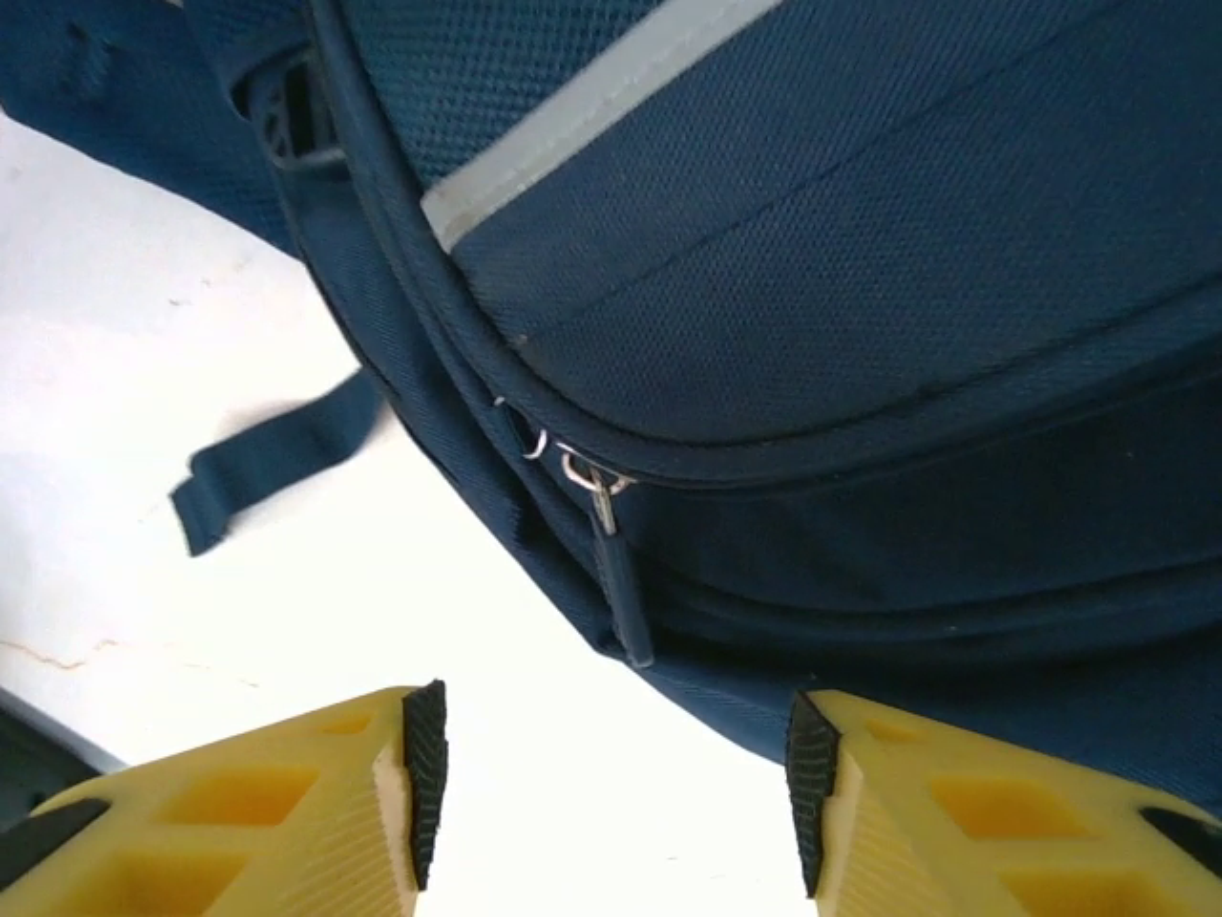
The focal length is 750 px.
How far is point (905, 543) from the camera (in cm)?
12.2
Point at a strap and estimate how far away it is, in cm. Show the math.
Position in the image: (319, 434)
Endpoints: (254, 426), (292, 483)
Size in pixels = sqrt((292 - 254)^2 + (483 - 426)^2) = 69 px
Real size: about 2.4 cm
Depth = focal length * real size / size in pixels = 750 * 2.4 / 69 = 26.1 cm
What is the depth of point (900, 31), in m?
0.085
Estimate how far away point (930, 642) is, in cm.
12.4
